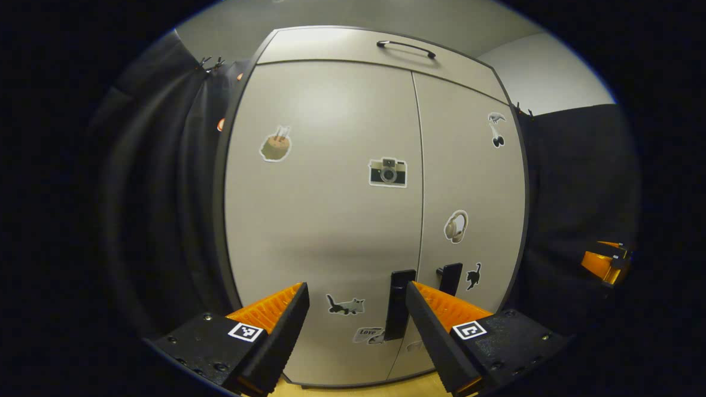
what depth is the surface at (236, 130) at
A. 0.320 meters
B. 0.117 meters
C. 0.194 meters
C
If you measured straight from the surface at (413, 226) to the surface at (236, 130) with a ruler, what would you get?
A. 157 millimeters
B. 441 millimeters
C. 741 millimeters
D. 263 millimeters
D
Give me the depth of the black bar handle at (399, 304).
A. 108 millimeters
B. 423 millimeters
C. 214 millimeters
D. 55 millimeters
C
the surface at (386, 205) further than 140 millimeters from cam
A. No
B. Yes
B
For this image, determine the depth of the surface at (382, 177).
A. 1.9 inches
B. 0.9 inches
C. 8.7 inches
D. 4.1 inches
C
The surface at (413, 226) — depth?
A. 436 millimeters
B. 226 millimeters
B
